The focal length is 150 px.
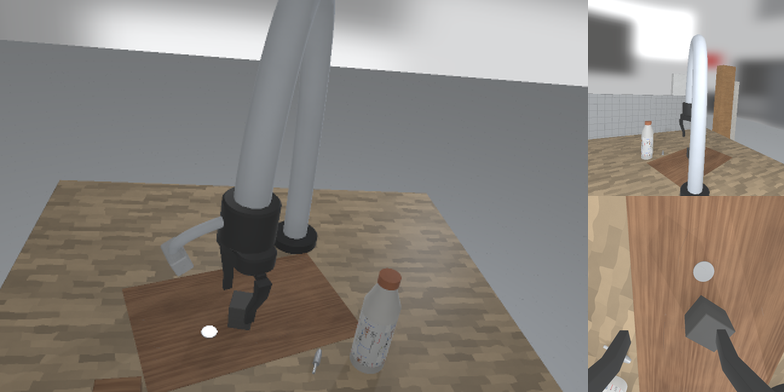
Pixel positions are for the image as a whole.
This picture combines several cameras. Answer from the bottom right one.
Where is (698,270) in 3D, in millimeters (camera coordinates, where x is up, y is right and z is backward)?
(26, 14, -173)

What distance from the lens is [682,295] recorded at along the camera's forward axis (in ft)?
0.618

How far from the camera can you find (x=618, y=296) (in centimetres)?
18.6

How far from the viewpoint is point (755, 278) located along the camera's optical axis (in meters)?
0.182

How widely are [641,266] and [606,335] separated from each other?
0.114 m

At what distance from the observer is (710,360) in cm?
23.7

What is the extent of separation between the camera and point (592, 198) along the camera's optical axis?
0.143 meters

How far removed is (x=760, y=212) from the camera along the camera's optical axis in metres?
0.153

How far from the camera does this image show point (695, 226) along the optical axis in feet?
0.512

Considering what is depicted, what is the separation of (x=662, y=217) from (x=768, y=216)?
105 mm

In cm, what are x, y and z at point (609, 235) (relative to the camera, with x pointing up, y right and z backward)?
(6.0, -7.8, -15.7)

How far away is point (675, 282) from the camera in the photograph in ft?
0.593
